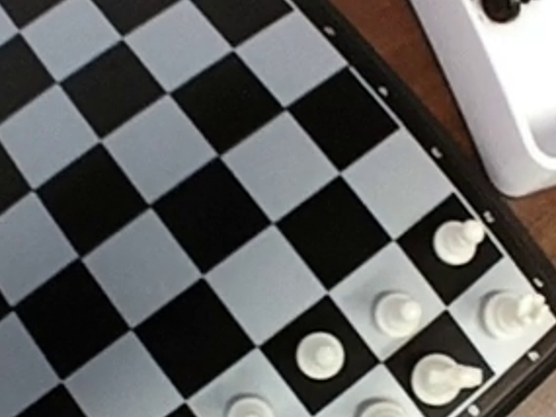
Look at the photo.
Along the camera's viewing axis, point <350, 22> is 280 millimetres out.
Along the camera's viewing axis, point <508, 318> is 224 millimetres out.
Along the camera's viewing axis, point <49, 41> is 251 millimetres out.
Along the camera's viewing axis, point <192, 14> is 258 millimetres out.
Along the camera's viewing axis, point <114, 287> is 228 millimetres out.
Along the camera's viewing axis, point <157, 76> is 250 millimetres out.
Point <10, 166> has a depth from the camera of 237 millimetres.
